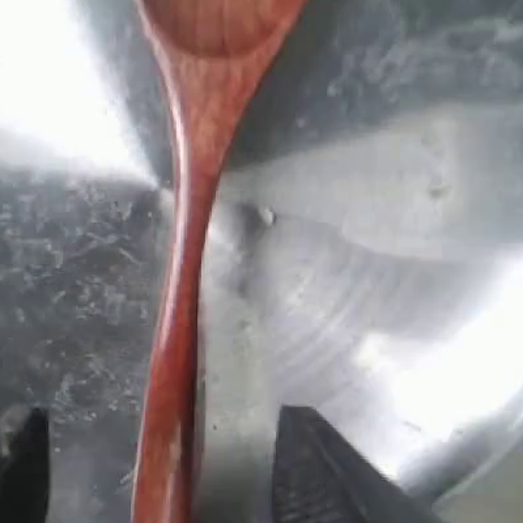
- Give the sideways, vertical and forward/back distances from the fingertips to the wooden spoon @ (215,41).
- right by 0.010 metres, up by 0.071 metres, forward by 0.027 metres
